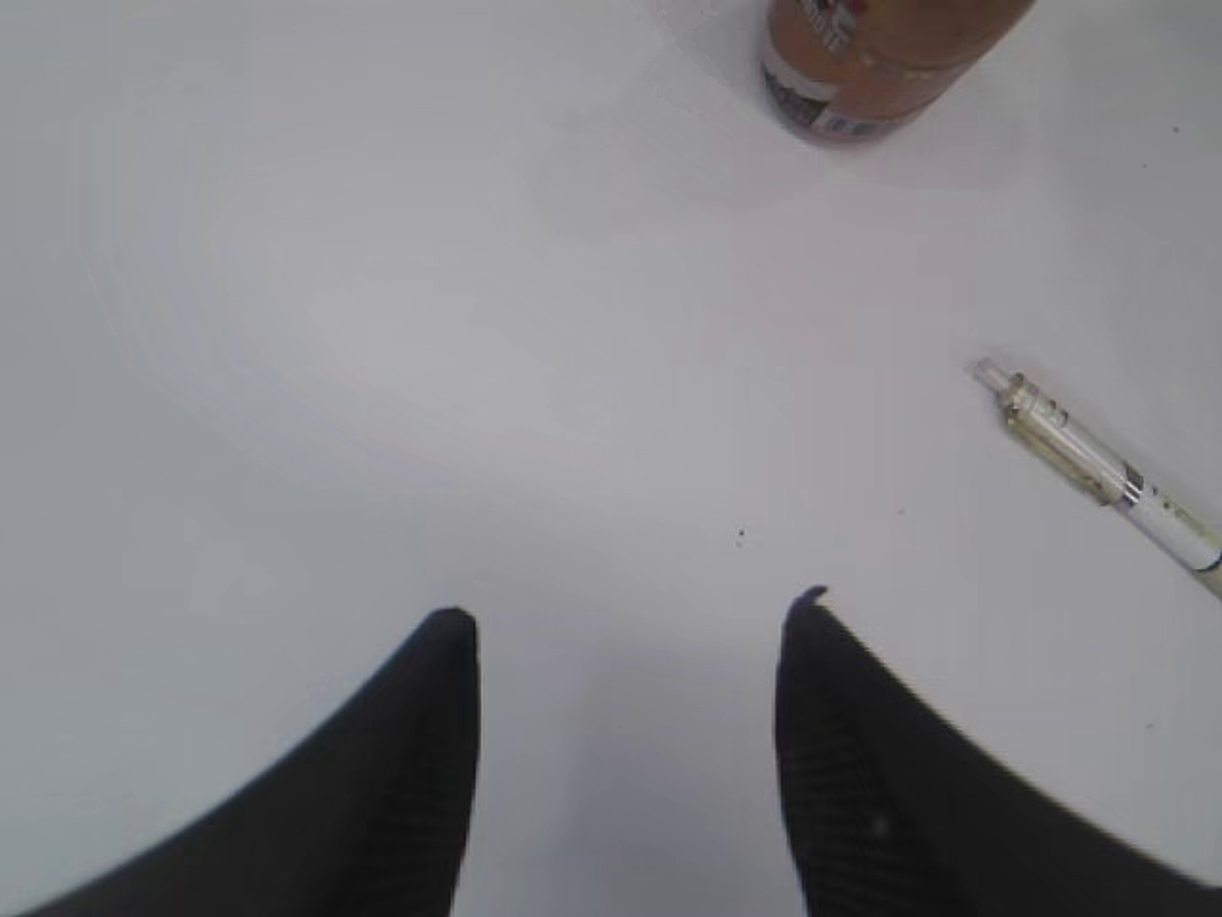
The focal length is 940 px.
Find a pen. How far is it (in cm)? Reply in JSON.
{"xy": [1033, 415], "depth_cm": 28.8}
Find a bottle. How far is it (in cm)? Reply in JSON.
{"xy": [854, 67], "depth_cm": 24.5}
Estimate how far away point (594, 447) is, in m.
0.284
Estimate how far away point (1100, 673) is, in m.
0.295
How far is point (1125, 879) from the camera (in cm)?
6.5
